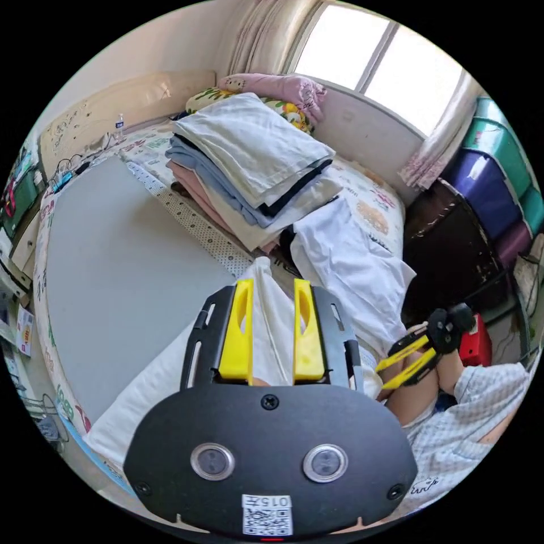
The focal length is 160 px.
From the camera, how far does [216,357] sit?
0.065 m

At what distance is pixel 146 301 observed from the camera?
198 mm

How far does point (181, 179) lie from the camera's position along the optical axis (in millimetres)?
290

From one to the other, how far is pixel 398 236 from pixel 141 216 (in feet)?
2.827

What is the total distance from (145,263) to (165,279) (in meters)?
0.057

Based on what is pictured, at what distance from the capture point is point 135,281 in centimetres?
20.7

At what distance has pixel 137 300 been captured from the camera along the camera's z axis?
0.637ft

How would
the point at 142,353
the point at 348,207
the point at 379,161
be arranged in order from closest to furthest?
the point at 142,353
the point at 348,207
the point at 379,161

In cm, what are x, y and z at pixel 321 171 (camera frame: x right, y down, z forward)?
(10.5, -23.6, 30.3)

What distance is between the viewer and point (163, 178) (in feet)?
1.172

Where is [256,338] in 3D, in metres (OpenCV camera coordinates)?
(-0.025, 0.088, 0.215)

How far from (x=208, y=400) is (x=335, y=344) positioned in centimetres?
6.2

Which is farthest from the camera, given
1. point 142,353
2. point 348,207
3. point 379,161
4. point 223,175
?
point 379,161

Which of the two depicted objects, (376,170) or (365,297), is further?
(376,170)

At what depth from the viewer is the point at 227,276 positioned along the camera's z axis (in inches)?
10.33

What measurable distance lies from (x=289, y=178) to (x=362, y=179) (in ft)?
2.604

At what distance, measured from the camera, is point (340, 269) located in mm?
291

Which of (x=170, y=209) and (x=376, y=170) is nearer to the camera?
(x=170, y=209)

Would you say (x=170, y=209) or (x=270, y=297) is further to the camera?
(x=170, y=209)

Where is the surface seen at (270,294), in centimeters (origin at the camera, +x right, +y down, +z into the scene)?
(-0.7, 2.7, 24.6)

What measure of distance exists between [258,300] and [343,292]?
0.158 metres

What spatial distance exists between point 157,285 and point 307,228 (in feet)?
0.852

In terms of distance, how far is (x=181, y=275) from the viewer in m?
0.239
